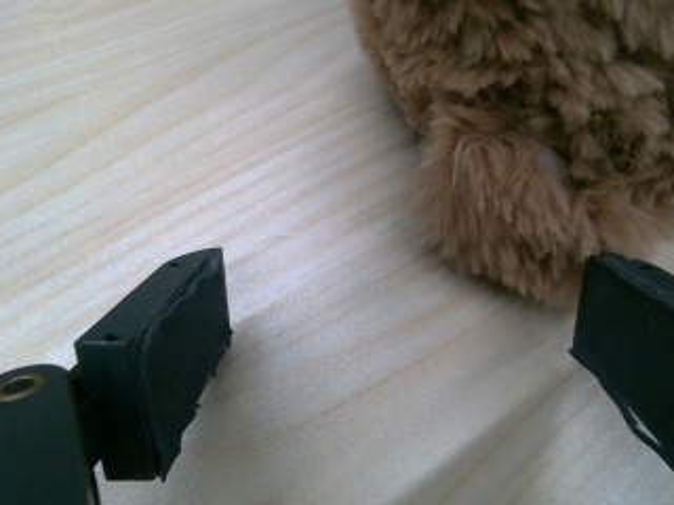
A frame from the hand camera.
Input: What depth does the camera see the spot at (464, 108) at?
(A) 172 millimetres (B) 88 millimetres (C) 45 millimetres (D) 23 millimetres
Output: B
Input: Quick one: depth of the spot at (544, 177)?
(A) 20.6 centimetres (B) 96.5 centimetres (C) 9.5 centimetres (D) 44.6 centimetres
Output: C
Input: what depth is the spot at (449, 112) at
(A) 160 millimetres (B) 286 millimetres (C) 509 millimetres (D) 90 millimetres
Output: D
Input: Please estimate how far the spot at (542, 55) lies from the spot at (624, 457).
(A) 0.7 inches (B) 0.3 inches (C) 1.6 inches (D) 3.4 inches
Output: D
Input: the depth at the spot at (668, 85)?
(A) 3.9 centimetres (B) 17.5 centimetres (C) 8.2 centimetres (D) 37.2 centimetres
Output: C
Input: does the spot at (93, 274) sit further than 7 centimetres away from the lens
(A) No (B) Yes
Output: B
